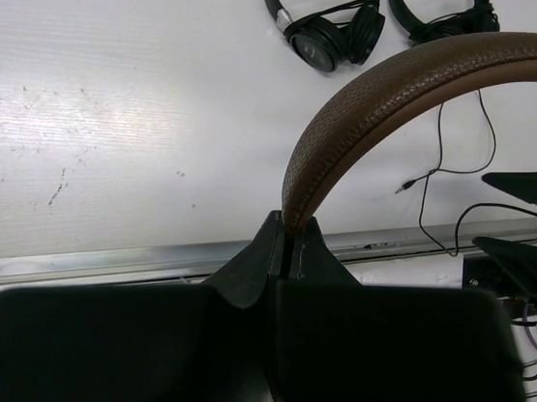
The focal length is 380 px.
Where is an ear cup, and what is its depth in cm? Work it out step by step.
Location: (364, 30)
Endpoints: (351, 61), (375, 6)
Size in the image = sqrt((375 - 351)^2 + (61 - 6)^2) = 60 px
Physical size ≈ 7.0 cm
Depth = focal length * physical size / size in the image = 380 * 7.0 / 60 = 44.3 cm
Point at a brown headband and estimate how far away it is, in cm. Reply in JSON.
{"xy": [422, 77], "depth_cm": 10.2}
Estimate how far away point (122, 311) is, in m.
0.033
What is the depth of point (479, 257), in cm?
60.0
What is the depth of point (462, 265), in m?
0.589
